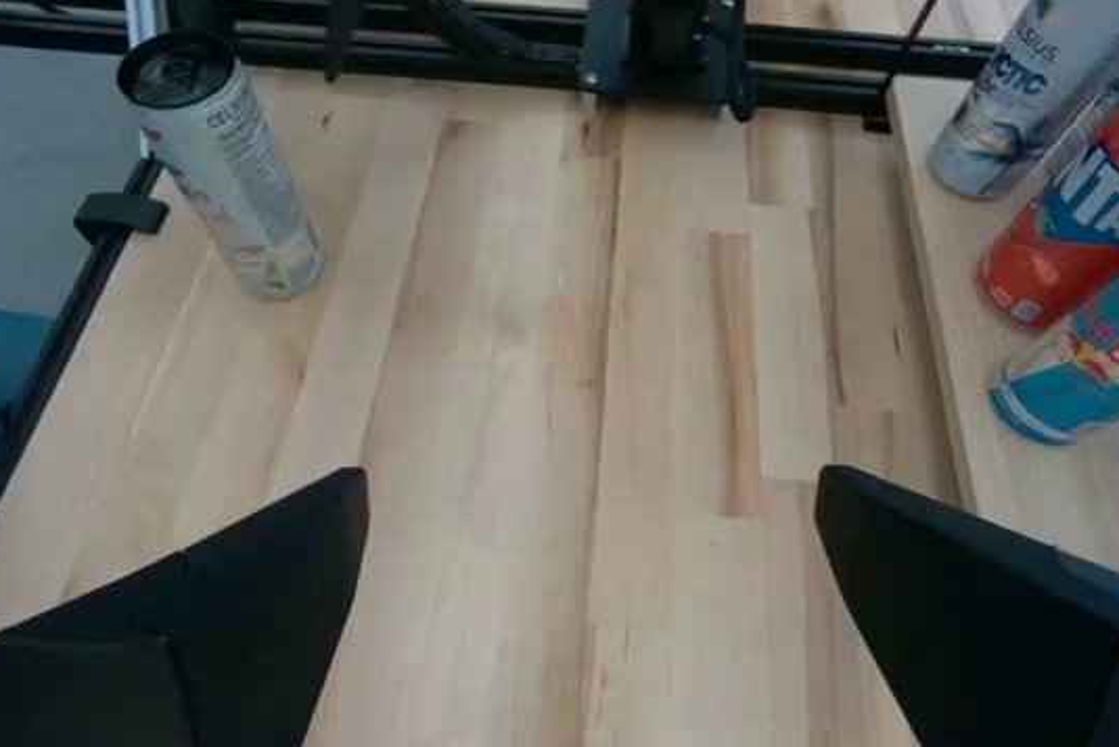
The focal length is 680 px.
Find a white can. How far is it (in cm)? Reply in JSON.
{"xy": [180, 74], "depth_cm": 31.8}
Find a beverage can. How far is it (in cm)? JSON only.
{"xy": [1078, 34], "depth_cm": 33.1}
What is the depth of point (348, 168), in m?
0.497
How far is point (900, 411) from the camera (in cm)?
41.0
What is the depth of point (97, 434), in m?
0.398
